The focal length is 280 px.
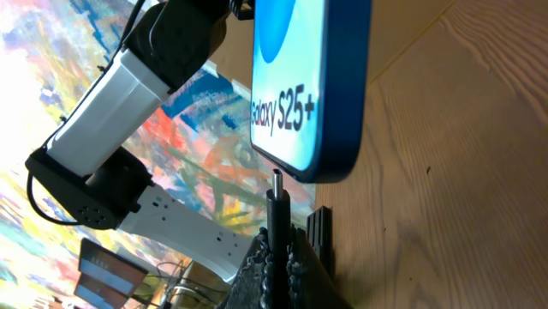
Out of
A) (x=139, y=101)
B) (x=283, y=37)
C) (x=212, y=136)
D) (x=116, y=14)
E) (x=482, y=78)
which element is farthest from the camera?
(x=212, y=136)

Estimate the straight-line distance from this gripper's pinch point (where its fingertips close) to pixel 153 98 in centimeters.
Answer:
20.8

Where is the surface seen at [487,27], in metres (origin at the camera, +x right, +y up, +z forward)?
(0.392, 0.227, 0.498)

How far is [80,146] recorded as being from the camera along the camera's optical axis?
0.970ft

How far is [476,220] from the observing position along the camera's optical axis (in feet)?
1.104

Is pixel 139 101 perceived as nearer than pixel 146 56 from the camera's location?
No

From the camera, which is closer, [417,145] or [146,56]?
[146,56]

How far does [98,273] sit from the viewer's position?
183.9 centimetres

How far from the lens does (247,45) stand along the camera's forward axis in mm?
808

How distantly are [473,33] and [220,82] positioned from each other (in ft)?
2.206

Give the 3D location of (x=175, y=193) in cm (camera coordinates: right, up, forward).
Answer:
(-44.1, -18.6, 128.3)

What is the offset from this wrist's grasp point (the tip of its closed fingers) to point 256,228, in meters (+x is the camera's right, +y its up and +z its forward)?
(-0.072, -0.329, 1.249)

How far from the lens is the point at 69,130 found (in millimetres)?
287

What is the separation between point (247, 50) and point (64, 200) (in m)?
0.634

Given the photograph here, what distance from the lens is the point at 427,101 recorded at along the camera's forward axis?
1.754ft

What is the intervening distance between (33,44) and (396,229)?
1208mm

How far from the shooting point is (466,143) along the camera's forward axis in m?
0.408

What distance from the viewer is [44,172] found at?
30.3cm

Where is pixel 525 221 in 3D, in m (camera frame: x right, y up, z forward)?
(0.270, -0.072, 0.293)

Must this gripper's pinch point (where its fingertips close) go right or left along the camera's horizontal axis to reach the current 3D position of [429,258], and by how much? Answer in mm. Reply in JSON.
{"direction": "right", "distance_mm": 208}

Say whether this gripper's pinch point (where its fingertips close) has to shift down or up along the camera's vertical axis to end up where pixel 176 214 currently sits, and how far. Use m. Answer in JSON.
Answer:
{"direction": "down", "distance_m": 0.053}

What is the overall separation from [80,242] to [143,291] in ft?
1.813

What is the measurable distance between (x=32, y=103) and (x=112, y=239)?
936 millimetres

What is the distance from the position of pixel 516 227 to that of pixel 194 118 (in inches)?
36.43

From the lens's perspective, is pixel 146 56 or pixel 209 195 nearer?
pixel 146 56

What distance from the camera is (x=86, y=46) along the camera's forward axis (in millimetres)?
902

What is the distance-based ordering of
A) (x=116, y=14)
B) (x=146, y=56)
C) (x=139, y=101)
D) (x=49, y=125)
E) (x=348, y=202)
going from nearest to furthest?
1. (x=146, y=56)
2. (x=139, y=101)
3. (x=348, y=202)
4. (x=116, y=14)
5. (x=49, y=125)
